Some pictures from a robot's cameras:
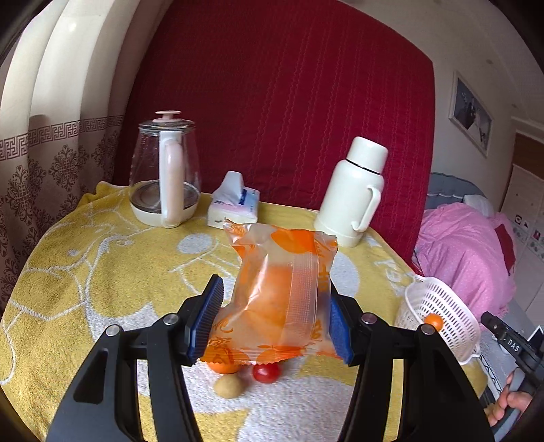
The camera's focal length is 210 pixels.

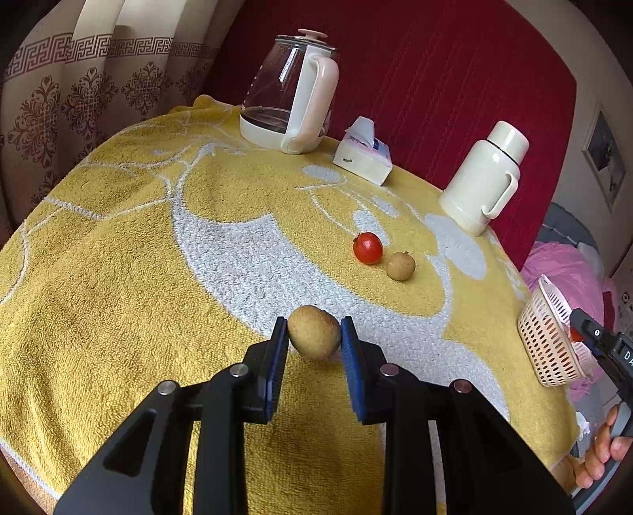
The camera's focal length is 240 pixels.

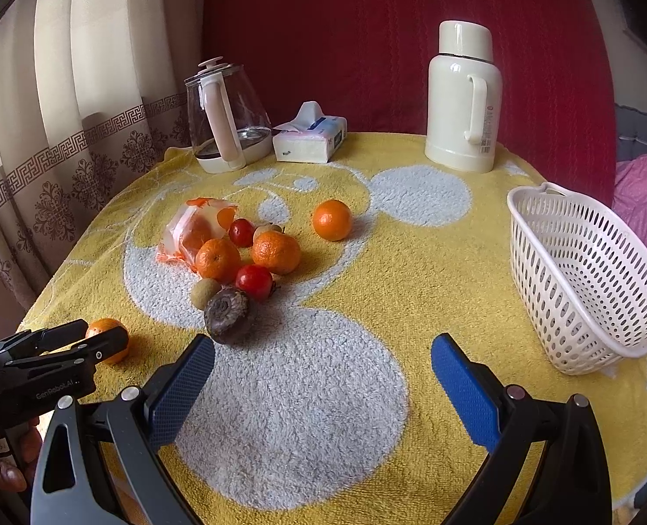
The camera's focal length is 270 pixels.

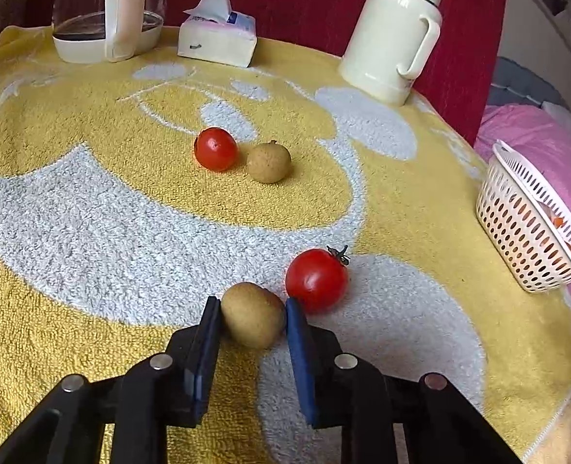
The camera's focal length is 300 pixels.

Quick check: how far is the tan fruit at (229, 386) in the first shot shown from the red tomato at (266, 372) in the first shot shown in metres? 0.038
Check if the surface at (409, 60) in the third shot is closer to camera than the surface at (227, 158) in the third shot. No.
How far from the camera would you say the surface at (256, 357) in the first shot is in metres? 0.078
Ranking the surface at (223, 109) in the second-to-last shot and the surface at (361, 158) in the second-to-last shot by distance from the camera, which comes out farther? surface at (361, 158) in the second-to-last shot
